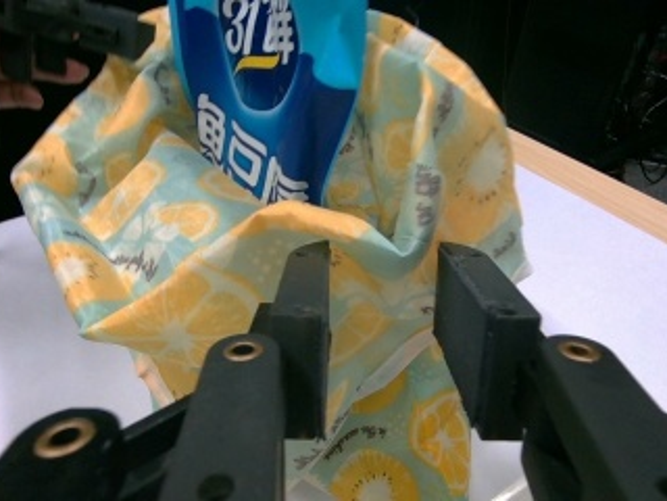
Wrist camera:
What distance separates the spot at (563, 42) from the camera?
Approximately 55.2 in.

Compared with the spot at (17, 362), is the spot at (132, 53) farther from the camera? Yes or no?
No.

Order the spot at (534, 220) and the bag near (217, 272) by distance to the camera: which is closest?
The bag near (217, 272).

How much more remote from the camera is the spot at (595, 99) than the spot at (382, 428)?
Approximately 49.8 in.

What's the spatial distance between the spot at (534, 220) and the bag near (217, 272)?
Approximately 13.9 in.

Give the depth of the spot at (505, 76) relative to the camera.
Approximately 59.6 in.

